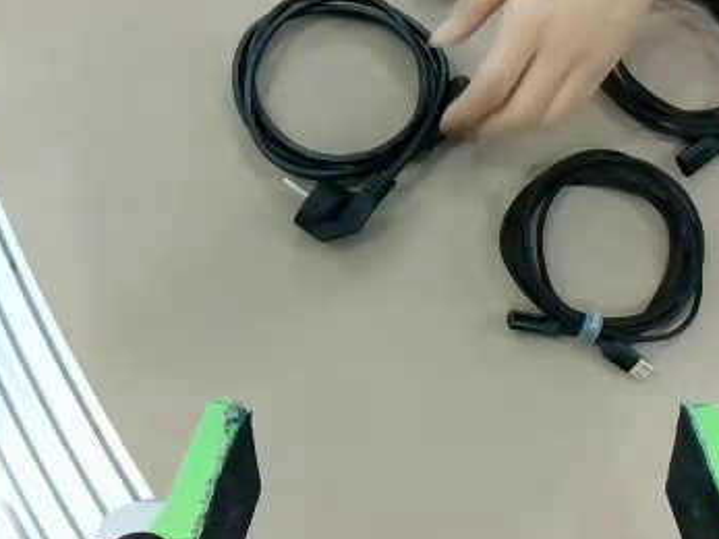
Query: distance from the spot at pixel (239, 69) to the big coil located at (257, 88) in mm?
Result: about 20 mm
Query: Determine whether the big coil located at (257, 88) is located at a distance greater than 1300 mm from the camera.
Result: no
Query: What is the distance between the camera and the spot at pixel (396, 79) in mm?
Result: about 515 mm
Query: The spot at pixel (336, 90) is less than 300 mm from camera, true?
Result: no
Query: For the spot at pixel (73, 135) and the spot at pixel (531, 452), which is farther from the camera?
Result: the spot at pixel (73, 135)
